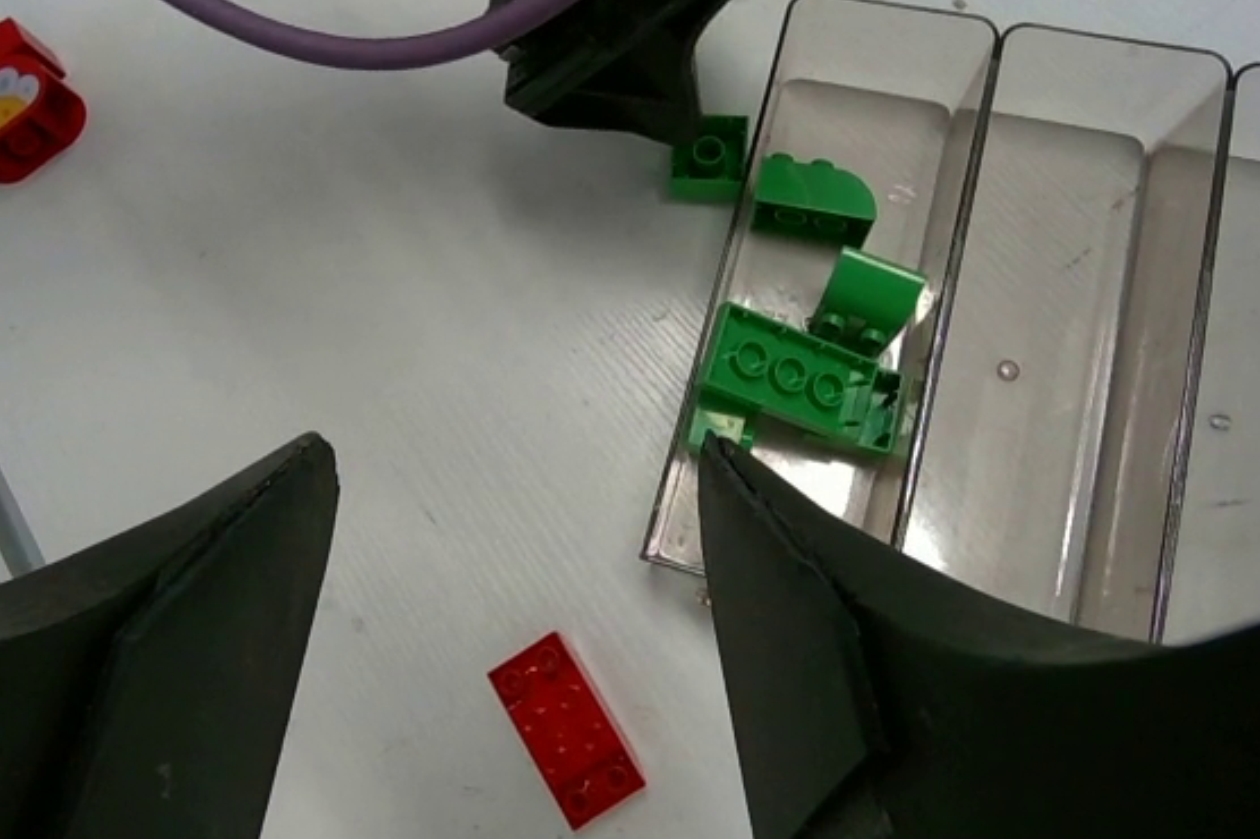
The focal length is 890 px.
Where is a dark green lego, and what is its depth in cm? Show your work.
Location: (821, 202)
Edges: (754, 188), (875, 210)
Span in pixels = sqrt((875 - 754)^2 + (210 - 188)^2) = 123 px
Actual span ≈ 4.7 cm
Depth = focal length * actual span / span in pixels = 890 * 4.7 / 123 = 34.0 cm
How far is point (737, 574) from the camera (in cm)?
12.1
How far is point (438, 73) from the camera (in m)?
0.428
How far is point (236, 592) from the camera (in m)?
0.104
